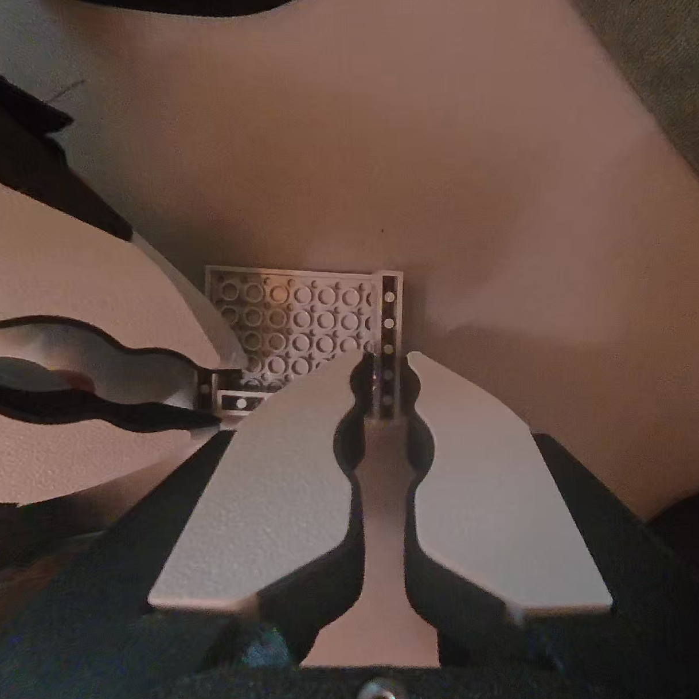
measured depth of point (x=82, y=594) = 0.064 m
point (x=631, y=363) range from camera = 0.152 m
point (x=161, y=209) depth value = 0.169 m
